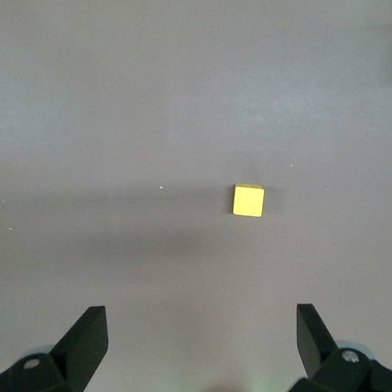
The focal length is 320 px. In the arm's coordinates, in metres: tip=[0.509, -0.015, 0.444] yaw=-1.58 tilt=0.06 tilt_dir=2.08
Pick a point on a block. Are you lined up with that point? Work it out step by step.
Block: at (248, 200)
Going straight down, the gripper lands at: (228, 189)
Offset right in the image ≈ 0.036 m
Offset up in the image ≈ -0.013 m
Image right, in the arm's axes = (cos(yaw), sin(yaw)) = (cos(-1.58), sin(-1.58)) = (-0.009, -1.000)
Image up, in the arm's axes = (-sin(yaw), cos(yaw)) = (1.000, -0.009)
Move = offset right × image right + offset up × image up = 0.036 × (-0.009, -1.000) + (-0.013) × (1.000, -0.009) = (-0.013, -0.036) m
Goal = tip + move = (0.509, -0.015) + (-0.013, -0.036) = (0.496, -0.051) m
Distance to move = √((-0.013)² + (-0.036)²) = 0.038 m
Lined up (within 0.02 m)? 0.038 ≥ 0.02, so no
